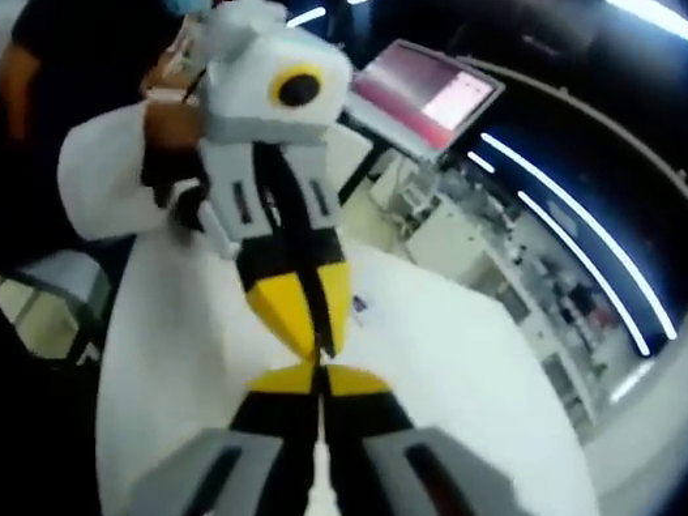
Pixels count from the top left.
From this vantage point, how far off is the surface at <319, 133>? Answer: 15.2 cm.
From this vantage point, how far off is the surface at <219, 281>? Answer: 22.1 cm.
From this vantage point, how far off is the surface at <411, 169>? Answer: 344.7 cm.
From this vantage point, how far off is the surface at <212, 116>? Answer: 11.1 cm.
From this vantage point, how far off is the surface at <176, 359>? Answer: 14.7 cm.
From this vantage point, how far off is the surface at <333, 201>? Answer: 16.0 cm.
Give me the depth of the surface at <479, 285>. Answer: 284.2 cm.
